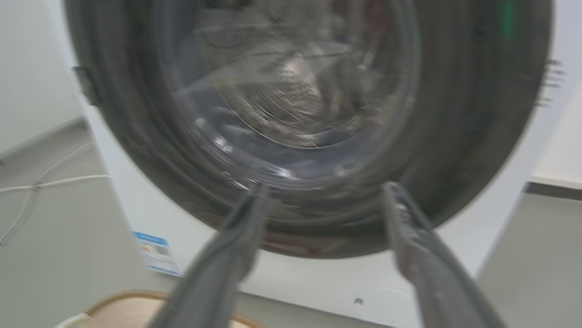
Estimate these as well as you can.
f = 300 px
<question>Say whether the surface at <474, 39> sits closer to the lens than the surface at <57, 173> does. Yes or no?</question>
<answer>Yes</answer>
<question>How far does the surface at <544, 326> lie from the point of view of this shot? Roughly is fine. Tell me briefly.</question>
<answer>Maybe 55 centimetres.</answer>
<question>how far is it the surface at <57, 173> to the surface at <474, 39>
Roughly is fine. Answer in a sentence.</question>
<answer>They're about 130 centimetres apart.</answer>
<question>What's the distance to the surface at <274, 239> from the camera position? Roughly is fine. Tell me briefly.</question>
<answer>42 centimetres from the camera.</answer>
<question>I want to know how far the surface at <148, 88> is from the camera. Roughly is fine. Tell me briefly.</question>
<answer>Somewhere near 39 centimetres.</answer>
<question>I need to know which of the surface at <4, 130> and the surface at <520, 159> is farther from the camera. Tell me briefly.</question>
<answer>Farther: the surface at <4, 130></answer>
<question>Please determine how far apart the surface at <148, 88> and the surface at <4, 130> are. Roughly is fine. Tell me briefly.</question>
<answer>~102 centimetres</answer>
